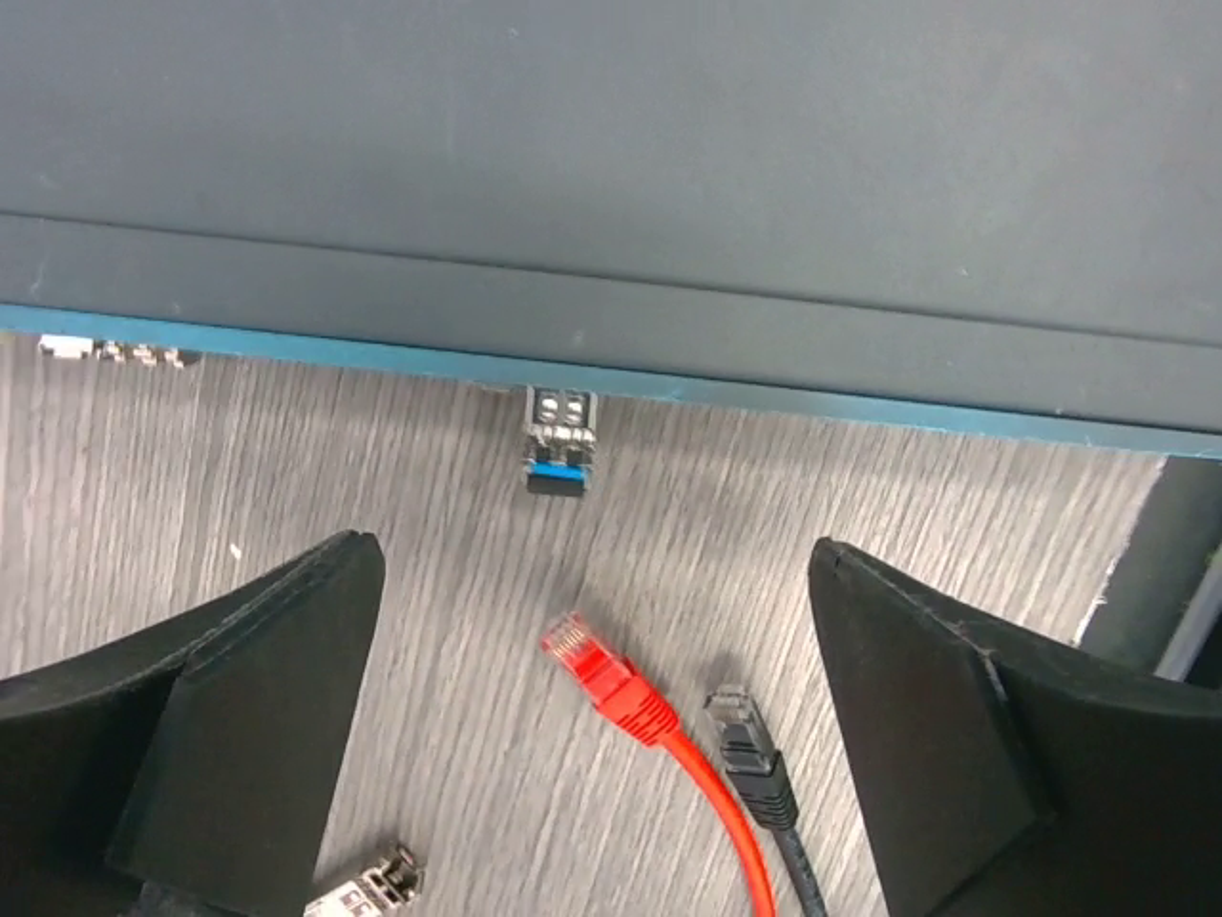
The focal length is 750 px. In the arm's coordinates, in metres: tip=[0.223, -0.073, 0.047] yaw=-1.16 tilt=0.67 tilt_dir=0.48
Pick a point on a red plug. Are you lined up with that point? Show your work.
Red plug: pixel (608, 673)
Going straight down, the gripper lands at: (605, 505)
Offset right in the image ~ 0.001 m
Offset up in the image ~ -0.037 m
Image right, in the arm's axes = (cos(yaw), sin(yaw)) = (cos(-1.16), sin(-1.16)) = (0.399, -0.917)
Image up, in the arm's axes = (-sin(yaw), cos(yaw)) = (0.917, 0.399)
Move = offset right * image right + offset up * image up = 0.001 * (0.399, -0.917) + (-0.037) * (0.917, 0.399) = (-0.034, -0.016) m
New position = tip + move = (0.223, -0.073) + (-0.034, -0.016) = (0.189, -0.089) m
Length of the move = sqrt((-0.034)**2 + (-0.016)**2) = 0.038 m
Lined up (within 0.02 m)? 0.038 >= 0.02, so no
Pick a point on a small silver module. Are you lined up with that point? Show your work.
Small silver module: pixel (363, 883)
Going straight down, the gripper lands at: (605, 505)
Offset right in the image ~ -0.068 m
Offset up in the image ~ -0.110 m
Image right, in the arm's axes = (cos(yaw), sin(yaw)) = (cos(-1.16), sin(-1.16)) = (0.399, -0.917)
Image up, in the arm's axes = (-sin(yaw), cos(yaw)) = (0.917, 0.399)
Move = offset right * image right + offset up * image up = -0.068 * (0.399, -0.917) + (-0.110) * (0.917, 0.399) = (-0.128, 0.018) m
New position = tip + move = (0.223, -0.073) + (-0.128, 0.018) = (0.095, -0.055) m
Length of the move = sqrt((-0.128)**2 + 0.018**2) = 0.129 m
Lined up (within 0.02 m)? 0.129 >= 0.02, so no
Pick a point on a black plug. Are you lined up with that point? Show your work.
Black plug: pixel (749, 736)
Going straight down, the gripper lands at: (605, 505)
Offset right in the image ~ 0.036 m
Offset up in the image ~ -0.055 m
Image right, in the arm's axes = (cos(yaw), sin(yaw)) = (cos(-1.16), sin(-1.16)) = (0.399, -0.917)
Image up, in the arm's axes = (-sin(yaw), cos(yaw)) = (0.917, 0.399)
Move = offset right * image right + offset up * image up = 0.036 * (0.399, -0.917) + (-0.055) * (0.917, 0.399) = (-0.036, -0.055) m
New position = tip + move = (0.223, -0.073) + (-0.036, -0.055) = (0.187, -0.128) m
Length of the move = sqrt((-0.036)**2 + (-0.055)**2) = 0.066 m
Lined up (within 0.02 m)? 0.066 >= 0.02, so no
